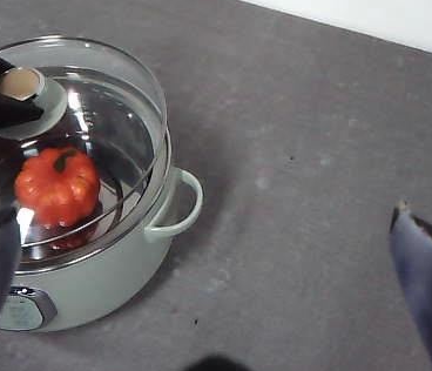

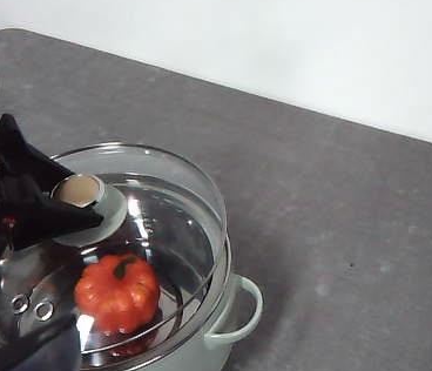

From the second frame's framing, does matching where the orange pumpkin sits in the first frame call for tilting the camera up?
no

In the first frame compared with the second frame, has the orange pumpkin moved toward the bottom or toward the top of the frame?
toward the top

